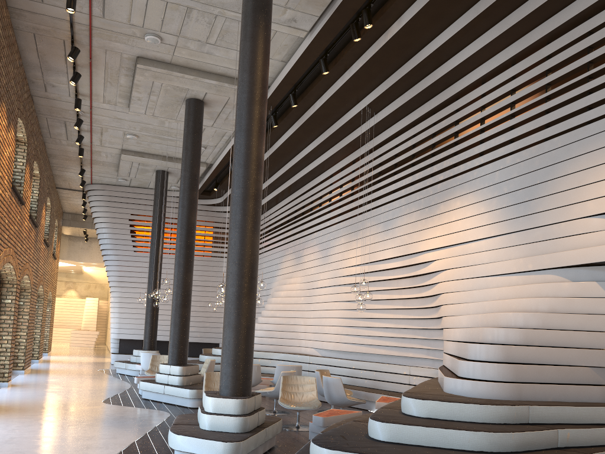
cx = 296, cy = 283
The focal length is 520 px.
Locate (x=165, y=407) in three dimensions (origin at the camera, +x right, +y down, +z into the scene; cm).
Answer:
(-236, 223, 934)

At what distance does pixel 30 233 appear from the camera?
1263 centimetres

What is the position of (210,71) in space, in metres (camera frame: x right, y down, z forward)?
(-1.58, -3.89, 9.59)

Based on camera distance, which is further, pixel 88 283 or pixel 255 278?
pixel 88 283

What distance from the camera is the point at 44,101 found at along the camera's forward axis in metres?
11.2

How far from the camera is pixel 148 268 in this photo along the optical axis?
1816cm

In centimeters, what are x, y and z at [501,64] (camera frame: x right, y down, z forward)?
(281, -299, 712)

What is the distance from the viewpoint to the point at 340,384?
8.41 metres

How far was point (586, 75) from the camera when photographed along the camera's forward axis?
5.90 m

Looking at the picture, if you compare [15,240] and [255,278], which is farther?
[15,240]

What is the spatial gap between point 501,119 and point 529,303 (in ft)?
9.15

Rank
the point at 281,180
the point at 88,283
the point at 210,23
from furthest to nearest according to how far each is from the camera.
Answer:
the point at 88,283 > the point at 281,180 > the point at 210,23

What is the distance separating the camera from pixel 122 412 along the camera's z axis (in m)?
8.55

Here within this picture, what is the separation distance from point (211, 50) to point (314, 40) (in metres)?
1.91

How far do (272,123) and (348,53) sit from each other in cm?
292

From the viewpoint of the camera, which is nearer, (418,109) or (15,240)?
(418,109)

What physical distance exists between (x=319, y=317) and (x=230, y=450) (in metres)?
7.25

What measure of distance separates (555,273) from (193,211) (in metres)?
6.71

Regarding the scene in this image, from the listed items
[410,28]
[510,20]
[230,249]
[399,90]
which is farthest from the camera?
[399,90]

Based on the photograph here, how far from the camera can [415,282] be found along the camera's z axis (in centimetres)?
910

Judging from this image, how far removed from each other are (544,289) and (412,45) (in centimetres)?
417

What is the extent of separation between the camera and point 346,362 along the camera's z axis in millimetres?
11197

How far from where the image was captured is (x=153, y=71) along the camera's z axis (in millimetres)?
9410
